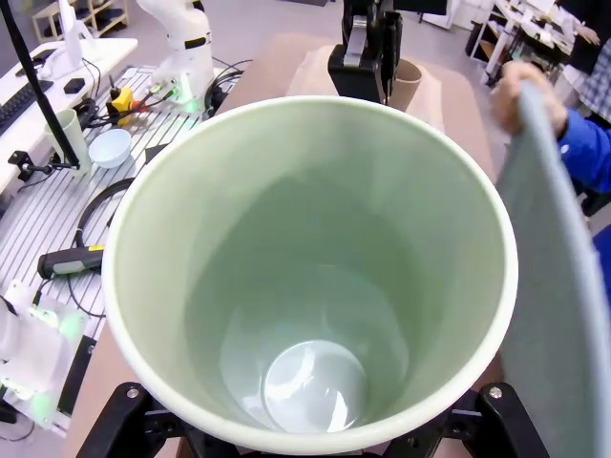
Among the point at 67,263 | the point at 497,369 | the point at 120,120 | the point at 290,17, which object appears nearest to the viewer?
the point at 497,369

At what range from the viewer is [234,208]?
0.125 metres

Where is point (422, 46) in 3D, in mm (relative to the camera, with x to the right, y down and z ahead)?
(1103, -1867, 2913)

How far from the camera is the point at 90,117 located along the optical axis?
0.760 m

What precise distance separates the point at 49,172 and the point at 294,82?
62.4 cm

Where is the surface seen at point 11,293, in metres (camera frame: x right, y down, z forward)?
(-0.612, 0.116, 0.515)

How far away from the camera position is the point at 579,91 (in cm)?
132.0

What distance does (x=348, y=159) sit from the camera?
121 mm

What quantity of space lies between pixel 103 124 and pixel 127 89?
117 mm

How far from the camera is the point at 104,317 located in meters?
0.550

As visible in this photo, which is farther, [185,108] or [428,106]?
[185,108]

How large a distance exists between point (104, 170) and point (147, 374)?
843 millimetres

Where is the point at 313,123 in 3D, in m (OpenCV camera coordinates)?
(0.001, -0.039, 0.115)

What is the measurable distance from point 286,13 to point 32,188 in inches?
123.52

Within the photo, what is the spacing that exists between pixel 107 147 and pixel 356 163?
79.6 centimetres

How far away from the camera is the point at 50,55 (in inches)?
35.03

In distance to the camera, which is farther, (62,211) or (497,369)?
(62,211)

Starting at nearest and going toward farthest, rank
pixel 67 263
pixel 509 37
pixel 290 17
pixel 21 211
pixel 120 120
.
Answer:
1. pixel 67 263
2. pixel 21 211
3. pixel 120 120
4. pixel 509 37
5. pixel 290 17

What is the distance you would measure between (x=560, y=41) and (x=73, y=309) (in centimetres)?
356.0

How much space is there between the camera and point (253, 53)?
243.5 cm

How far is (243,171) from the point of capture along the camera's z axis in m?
0.120

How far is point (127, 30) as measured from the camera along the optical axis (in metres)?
2.618

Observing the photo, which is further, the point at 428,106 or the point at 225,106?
the point at 428,106
